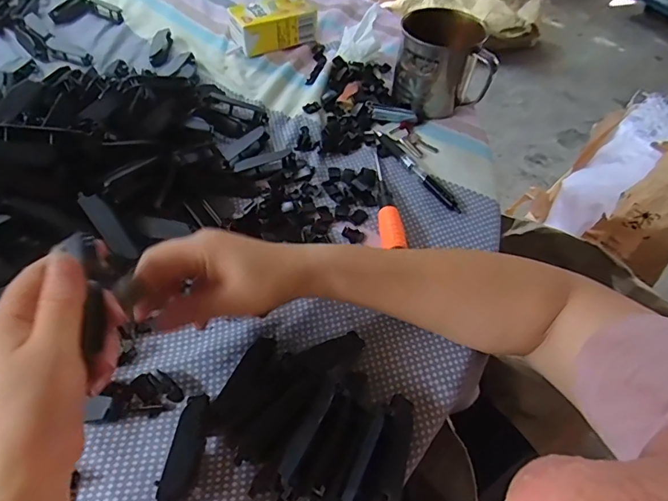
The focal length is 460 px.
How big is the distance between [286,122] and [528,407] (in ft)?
1.552

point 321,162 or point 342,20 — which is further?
point 342,20

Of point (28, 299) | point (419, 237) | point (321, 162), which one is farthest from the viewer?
point (321, 162)

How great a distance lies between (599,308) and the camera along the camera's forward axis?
1.079 ft

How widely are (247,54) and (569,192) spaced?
80.6 cm

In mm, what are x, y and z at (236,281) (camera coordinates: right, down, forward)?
(-64, 20, 293)

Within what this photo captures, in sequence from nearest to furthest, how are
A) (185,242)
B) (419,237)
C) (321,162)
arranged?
(185,242) < (419,237) < (321,162)

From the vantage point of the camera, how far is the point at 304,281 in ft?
1.009

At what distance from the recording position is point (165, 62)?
23.70 inches

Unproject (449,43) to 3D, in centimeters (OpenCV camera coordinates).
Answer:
(13.5, -24.3, 55.0)

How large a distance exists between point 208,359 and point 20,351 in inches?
5.98

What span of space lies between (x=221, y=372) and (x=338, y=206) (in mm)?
197

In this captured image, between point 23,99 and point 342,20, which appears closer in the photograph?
point 23,99

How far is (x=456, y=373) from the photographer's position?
35.4 cm

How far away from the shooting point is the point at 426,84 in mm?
533

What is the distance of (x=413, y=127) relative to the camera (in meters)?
0.543

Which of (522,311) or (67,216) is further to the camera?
(67,216)

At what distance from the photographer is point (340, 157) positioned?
0.502m

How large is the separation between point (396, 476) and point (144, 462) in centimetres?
16.8

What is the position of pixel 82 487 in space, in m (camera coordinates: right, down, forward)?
(-0.163, 0.154, 0.284)

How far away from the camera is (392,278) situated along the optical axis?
31.7 centimetres

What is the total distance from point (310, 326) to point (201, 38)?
1.605 ft

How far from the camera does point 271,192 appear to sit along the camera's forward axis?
0.450m
